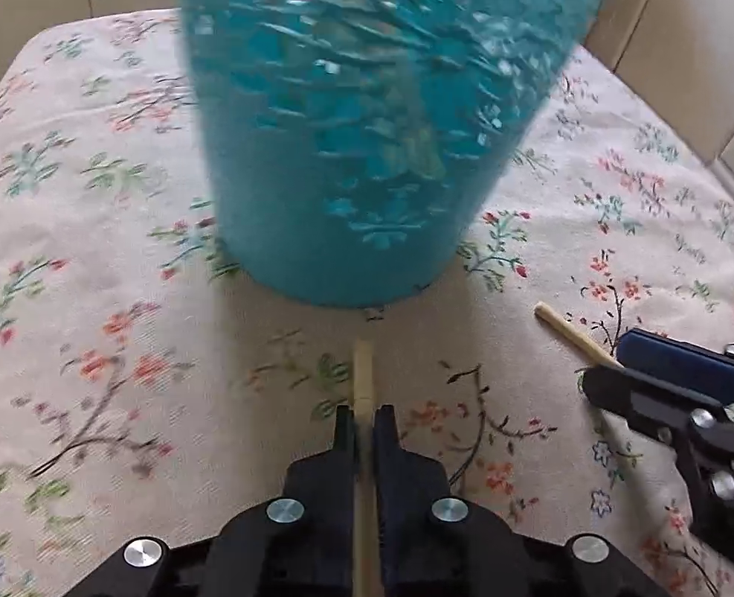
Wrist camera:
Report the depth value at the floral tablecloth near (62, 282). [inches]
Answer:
Estimated at 5.5 inches.
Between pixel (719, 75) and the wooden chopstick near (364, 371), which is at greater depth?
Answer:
Pixel (719, 75) is deeper.
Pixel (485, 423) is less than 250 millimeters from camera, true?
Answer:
Yes
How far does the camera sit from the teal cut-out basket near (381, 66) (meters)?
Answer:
Somewhere near 0.078 meters.
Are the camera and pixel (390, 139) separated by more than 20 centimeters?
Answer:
No
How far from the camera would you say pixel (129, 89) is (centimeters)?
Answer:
That's 21.0 centimeters.
